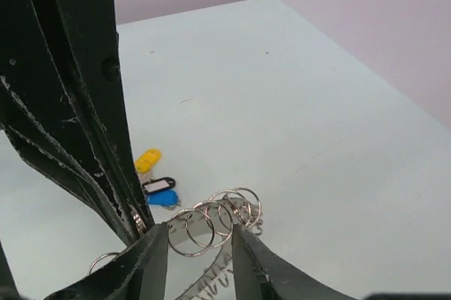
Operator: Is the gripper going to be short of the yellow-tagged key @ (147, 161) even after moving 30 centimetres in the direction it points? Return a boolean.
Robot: False
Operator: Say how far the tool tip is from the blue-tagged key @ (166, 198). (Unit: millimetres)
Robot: 292
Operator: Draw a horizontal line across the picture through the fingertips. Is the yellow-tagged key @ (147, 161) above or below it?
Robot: Above
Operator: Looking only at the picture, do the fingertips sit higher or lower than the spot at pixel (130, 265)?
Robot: Higher
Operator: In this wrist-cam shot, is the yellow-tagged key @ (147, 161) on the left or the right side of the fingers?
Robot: left
